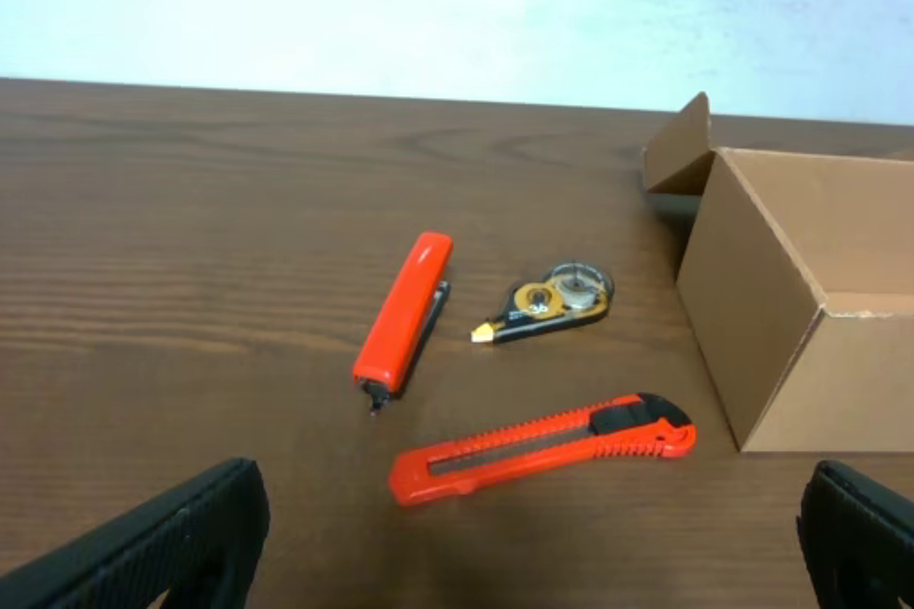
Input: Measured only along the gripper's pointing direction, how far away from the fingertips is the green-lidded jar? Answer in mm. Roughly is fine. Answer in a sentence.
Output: I'd need a view that shows the green-lidded jar, and this one doesn't.
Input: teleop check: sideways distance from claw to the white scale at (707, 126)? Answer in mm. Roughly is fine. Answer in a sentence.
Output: This photo doesn't show any white scale.
